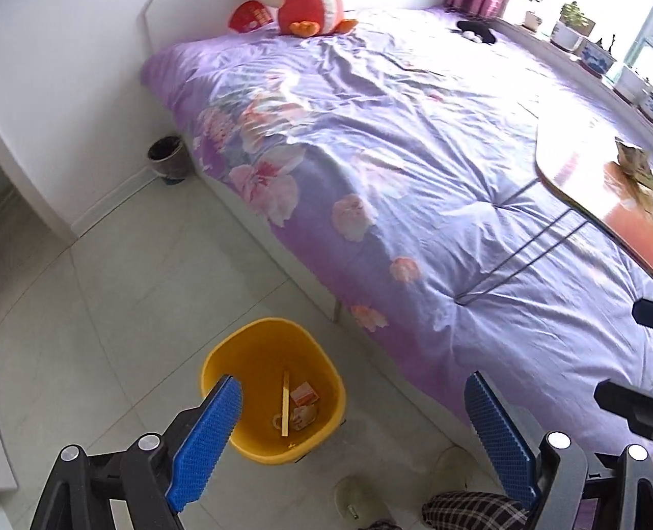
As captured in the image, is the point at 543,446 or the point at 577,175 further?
the point at 577,175

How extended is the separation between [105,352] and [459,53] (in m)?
1.76

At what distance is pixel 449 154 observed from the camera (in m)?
0.61

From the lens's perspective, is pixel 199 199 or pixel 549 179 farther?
pixel 199 199

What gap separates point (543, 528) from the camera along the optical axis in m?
0.03

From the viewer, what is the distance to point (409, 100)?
744 millimetres

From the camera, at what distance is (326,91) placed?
69.8cm

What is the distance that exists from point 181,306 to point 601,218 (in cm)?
101.8

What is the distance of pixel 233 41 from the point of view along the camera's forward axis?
2.618 ft

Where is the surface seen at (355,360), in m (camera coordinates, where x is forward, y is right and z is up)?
(0.844, 0.080, -0.267)

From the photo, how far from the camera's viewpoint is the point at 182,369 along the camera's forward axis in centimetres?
81.2

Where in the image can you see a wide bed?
[407, 171]

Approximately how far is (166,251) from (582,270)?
1208 millimetres

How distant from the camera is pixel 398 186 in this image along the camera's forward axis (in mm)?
515

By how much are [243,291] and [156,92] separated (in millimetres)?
730

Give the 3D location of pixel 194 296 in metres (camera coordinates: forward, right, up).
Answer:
(0.931, -0.421, -0.091)

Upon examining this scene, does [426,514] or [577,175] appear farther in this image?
[426,514]

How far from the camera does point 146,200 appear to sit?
113.1cm

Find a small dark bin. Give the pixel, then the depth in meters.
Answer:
[167, 154], 1.121 meters
